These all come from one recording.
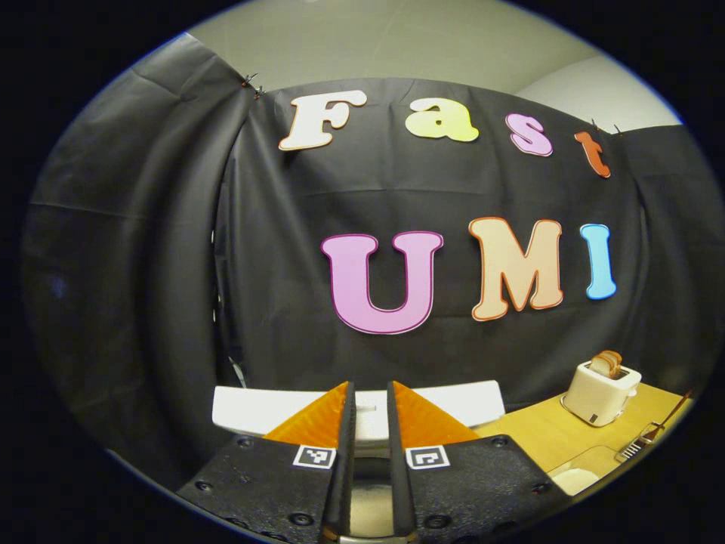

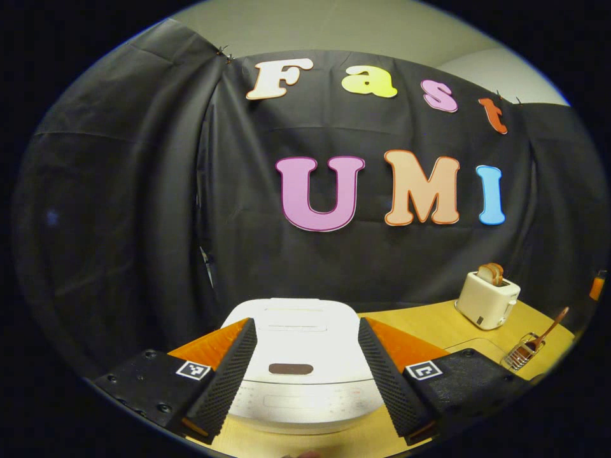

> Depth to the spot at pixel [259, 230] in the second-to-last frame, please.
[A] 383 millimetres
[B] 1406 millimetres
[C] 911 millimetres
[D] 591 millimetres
[D] 591 millimetres
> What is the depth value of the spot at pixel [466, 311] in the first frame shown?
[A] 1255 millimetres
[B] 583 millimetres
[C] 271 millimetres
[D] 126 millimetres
[B] 583 millimetres
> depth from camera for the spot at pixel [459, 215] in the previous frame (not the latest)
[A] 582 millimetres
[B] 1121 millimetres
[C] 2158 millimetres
[A] 582 millimetres
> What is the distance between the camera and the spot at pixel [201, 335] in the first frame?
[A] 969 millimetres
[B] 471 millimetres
[B] 471 millimetres
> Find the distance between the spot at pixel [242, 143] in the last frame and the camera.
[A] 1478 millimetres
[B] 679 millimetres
[B] 679 millimetres
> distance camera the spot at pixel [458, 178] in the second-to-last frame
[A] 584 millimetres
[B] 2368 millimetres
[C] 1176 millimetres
[A] 584 millimetres
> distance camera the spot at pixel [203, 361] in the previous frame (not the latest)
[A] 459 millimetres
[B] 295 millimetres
[A] 459 millimetres
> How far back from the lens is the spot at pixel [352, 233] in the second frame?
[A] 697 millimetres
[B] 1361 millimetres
[A] 697 millimetres
